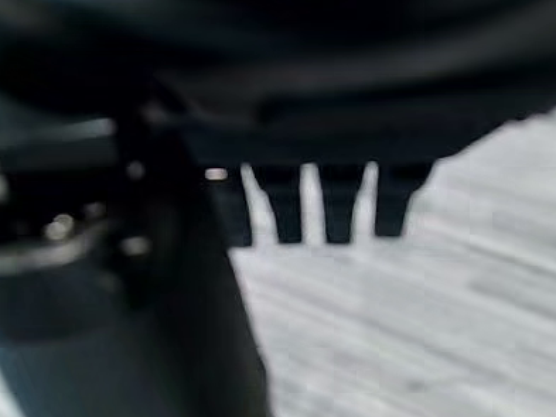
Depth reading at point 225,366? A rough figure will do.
88 millimeters
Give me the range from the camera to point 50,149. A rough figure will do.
67 millimeters
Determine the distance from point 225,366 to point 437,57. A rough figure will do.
69 millimeters
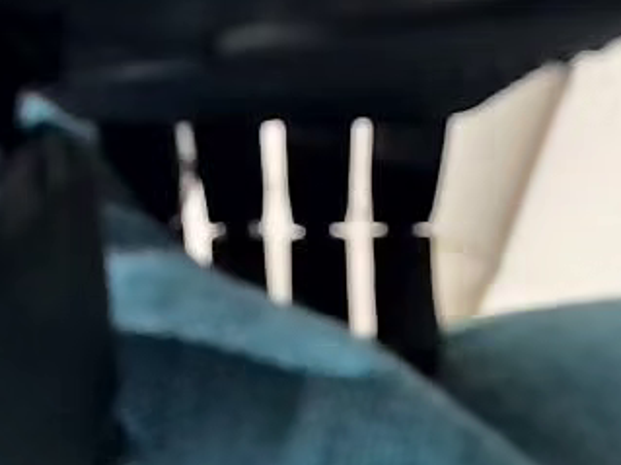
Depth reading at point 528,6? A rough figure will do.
62 millimeters
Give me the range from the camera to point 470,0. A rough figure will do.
61 millimeters
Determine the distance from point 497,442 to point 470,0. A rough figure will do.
66 millimeters
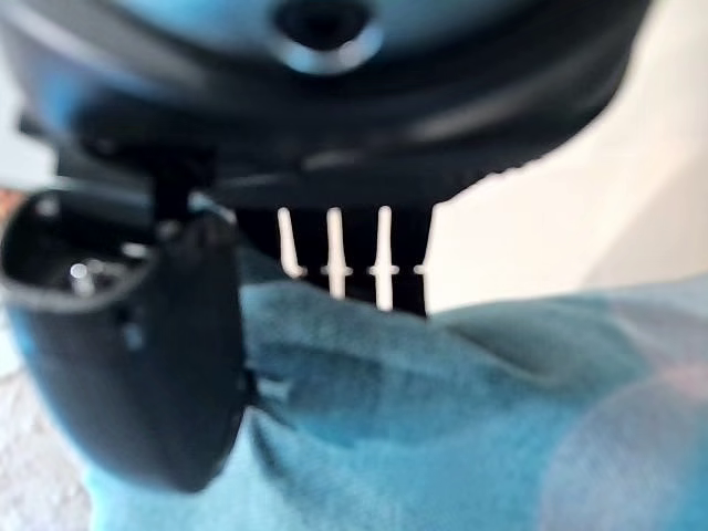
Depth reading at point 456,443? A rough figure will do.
99 millimeters
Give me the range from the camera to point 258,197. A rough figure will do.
75 millimeters
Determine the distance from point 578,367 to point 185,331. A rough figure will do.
117 millimeters
